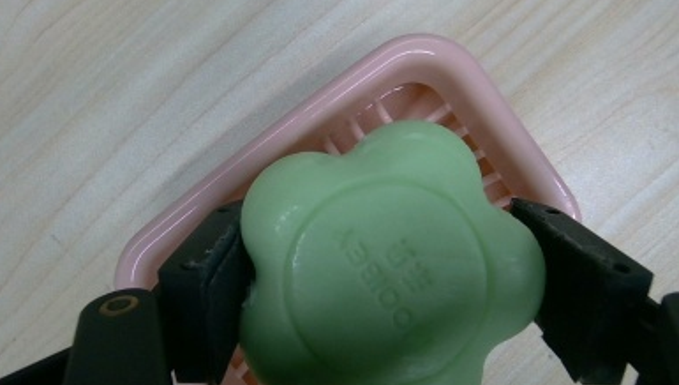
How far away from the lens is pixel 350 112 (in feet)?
0.367

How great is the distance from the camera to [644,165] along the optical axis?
13.9 cm

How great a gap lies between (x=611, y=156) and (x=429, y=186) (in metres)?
0.109

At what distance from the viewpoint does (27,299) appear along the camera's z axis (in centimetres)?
13.8

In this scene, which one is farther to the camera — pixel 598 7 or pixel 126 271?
pixel 598 7

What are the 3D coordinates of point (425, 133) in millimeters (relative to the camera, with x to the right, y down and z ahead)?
(17, -12, 76)

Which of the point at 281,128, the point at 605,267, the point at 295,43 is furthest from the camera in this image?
the point at 295,43

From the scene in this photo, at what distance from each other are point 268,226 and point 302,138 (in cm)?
4.3

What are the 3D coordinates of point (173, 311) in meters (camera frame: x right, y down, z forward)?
(-0.029, 0.021, 0.067)

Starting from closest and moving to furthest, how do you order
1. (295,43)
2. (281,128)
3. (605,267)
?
(605,267)
(281,128)
(295,43)

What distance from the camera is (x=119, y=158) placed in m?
0.137

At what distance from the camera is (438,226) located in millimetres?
70

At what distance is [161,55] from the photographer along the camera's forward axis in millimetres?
136

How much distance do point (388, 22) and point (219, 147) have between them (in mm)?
75

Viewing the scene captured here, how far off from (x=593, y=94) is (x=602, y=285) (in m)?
0.100

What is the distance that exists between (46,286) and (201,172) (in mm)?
69

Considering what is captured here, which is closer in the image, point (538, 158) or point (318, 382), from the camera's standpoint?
point (318, 382)

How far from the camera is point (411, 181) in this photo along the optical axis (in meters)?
0.071

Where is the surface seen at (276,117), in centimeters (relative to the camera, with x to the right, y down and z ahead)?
(-2.2, -2.7, 13.7)

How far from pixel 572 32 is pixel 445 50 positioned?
2.59 inches

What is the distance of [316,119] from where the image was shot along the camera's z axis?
0.352 ft

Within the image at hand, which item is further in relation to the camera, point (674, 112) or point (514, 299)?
point (674, 112)

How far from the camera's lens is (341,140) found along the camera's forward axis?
120 mm
